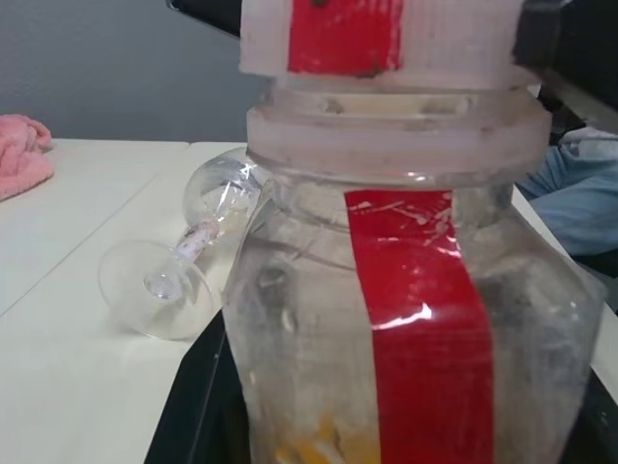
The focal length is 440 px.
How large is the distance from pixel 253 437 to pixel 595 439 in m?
0.05

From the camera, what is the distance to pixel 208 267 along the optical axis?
1.131ft

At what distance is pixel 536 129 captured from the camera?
6.0cm

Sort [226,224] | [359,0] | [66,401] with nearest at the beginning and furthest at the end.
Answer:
[359,0] < [66,401] < [226,224]

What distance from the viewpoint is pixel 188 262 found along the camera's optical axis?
0.26 m

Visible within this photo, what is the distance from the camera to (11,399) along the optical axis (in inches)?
9.35

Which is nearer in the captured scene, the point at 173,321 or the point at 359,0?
the point at 359,0

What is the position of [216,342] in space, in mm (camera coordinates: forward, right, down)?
(71, -15, 18)

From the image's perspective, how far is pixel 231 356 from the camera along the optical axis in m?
0.07

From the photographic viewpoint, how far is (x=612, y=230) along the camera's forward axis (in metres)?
0.93

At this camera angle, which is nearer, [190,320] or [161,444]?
[161,444]

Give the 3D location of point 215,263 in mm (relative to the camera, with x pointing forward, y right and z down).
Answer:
(349, -73, 25)

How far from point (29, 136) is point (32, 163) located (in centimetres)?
6.6

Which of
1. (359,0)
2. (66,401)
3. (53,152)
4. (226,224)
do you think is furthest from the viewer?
(53,152)

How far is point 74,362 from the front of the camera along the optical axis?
26.0cm

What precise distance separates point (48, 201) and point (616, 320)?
51.8cm

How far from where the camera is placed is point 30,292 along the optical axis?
0.32m

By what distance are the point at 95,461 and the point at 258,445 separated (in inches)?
7.15

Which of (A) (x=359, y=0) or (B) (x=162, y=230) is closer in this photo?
(A) (x=359, y=0)

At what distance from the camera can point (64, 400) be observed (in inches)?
9.28

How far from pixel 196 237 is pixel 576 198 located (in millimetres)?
925

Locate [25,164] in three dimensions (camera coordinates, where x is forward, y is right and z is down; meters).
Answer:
(0.524, -0.332, -0.079)
